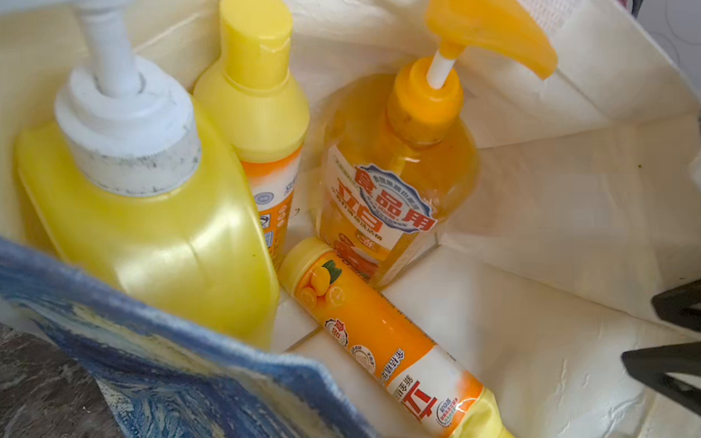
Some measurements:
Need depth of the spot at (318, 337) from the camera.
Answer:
It's 12.7 inches away.
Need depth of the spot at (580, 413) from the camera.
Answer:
It's 9.7 inches away.
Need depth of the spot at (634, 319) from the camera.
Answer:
It's 9.5 inches away.
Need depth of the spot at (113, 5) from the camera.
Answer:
It's 3.4 inches away.
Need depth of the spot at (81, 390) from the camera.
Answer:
It's 11.0 inches away.
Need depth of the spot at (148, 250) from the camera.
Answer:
It's 5.1 inches away.
